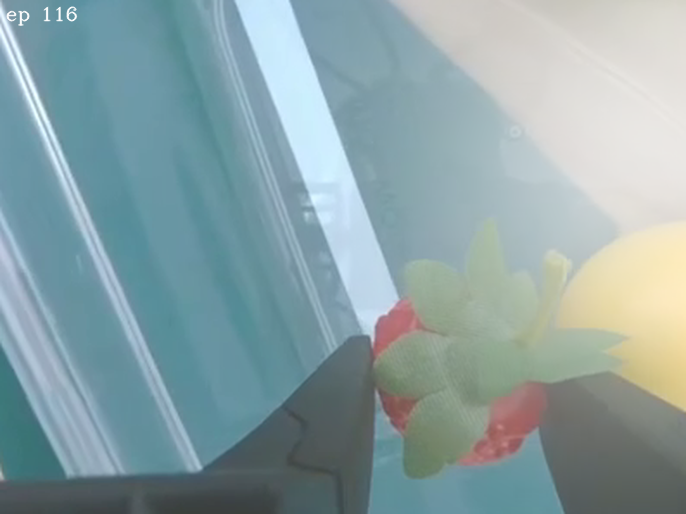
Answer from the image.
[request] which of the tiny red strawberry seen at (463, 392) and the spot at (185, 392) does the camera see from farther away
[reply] the spot at (185, 392)
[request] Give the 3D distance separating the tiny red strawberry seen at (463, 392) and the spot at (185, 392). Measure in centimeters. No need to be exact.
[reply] 10 cm
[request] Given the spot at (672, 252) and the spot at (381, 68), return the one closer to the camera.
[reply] the spot at (672, 252)
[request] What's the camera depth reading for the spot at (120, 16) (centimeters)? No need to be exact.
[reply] 14 cm
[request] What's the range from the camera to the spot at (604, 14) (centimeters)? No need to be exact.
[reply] 13 cm
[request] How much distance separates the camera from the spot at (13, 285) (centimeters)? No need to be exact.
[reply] 16 cm
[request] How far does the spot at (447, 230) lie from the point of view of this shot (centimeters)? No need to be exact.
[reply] 14 cm
